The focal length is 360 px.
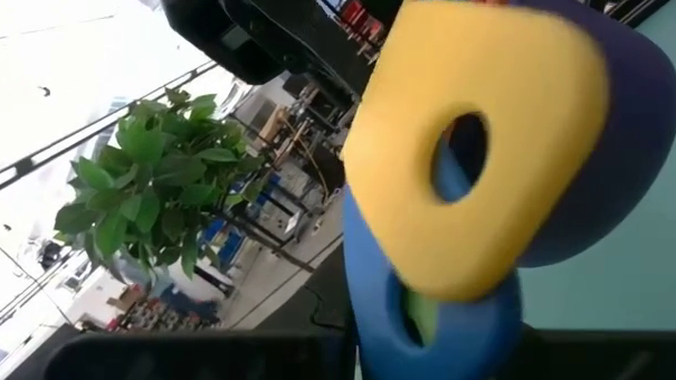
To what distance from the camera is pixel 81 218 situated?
317mm

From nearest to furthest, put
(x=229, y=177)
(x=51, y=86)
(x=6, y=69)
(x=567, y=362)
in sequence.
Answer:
(x=567, y=362), (x=229, y=177), (x=6, y=69), (x=51, y=86)

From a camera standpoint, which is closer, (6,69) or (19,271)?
(6,69)

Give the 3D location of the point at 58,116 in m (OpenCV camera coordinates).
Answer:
(-2.178, -0.570, 2.802)

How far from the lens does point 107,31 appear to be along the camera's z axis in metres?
2.962

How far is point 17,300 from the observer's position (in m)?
3.674

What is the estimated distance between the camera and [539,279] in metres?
0.341

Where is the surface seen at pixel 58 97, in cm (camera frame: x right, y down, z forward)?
(-215.6, -71.1, 277.4)

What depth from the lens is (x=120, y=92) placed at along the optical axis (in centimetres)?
321.4

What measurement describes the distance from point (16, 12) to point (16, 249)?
2487mm

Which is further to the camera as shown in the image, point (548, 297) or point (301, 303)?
point (548, 297)

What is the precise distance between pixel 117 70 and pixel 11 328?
2.810 m

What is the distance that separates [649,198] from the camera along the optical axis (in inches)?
11.92

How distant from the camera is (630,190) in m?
0.090

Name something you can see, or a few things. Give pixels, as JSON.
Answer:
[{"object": "yellow handle", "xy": [469, 155]}]

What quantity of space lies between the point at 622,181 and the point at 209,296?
5.607 metres

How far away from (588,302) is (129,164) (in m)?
0.404

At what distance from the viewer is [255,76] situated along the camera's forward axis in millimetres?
168
